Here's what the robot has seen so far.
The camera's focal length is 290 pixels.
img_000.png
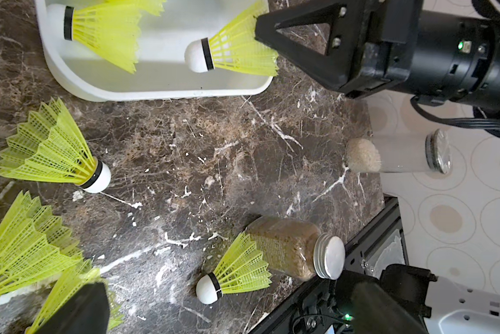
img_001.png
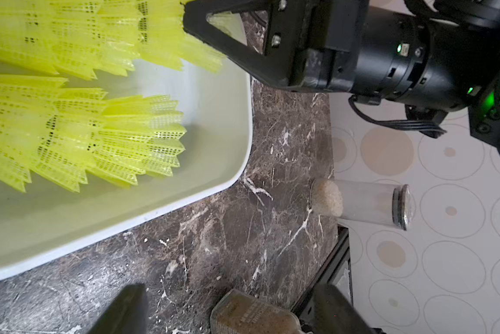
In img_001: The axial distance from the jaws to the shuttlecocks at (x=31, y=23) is 3.9 inches.
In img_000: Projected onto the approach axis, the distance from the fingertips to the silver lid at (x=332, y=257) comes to 6.2 inches.
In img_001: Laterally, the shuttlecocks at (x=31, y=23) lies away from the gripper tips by 4.1 inches left.
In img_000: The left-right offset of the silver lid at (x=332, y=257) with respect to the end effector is 4.4 inches right.
